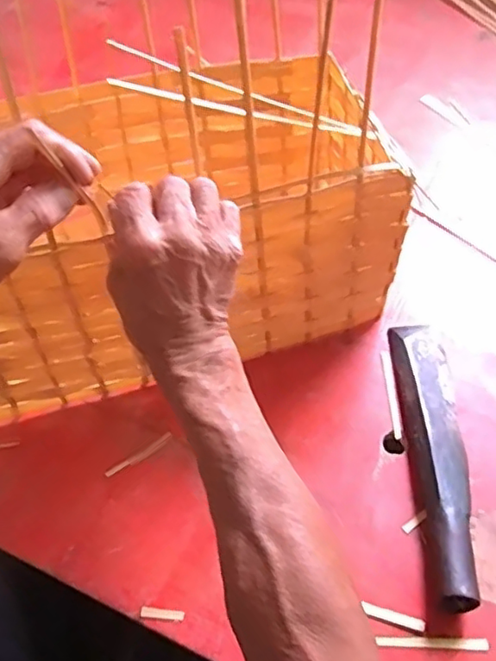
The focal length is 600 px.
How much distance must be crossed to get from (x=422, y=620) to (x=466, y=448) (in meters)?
0.154

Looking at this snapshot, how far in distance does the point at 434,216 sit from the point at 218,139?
27.1 cm

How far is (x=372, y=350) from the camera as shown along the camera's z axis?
0.607 metres

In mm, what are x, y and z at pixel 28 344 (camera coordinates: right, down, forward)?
(-181, 12, 500)

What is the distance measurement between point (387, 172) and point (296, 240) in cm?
8.9

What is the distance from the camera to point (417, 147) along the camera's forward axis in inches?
31.11

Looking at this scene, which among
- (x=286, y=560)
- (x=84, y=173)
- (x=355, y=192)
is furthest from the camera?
(x=355, y=192)

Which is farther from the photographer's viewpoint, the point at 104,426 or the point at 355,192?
the point at 104,426

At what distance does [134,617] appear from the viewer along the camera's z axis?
0.462 metres

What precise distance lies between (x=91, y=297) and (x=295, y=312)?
0.196 metres

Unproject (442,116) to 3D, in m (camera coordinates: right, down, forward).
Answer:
(0.270, -0.295, 0.836)

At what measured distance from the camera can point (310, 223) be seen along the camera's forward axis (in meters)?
0.491

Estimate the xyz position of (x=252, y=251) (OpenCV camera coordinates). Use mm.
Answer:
(4, -64, 494)

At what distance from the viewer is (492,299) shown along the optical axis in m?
0.634

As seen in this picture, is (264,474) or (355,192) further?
(355,192)

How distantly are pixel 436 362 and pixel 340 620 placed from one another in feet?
1.050

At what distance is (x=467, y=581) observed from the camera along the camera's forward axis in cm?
43.4

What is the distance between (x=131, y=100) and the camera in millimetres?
582

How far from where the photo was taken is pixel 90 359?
20.85 inches

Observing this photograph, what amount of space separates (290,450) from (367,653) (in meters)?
0.240

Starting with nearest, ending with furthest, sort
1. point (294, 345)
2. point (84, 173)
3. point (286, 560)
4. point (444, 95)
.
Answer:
1. point (286, 560)
2. point (84, 173)
3. point (294, 345)
4. point (444, 95)

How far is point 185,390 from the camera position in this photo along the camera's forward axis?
37.6 cm

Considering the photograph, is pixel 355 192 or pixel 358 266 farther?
pixel 358 266
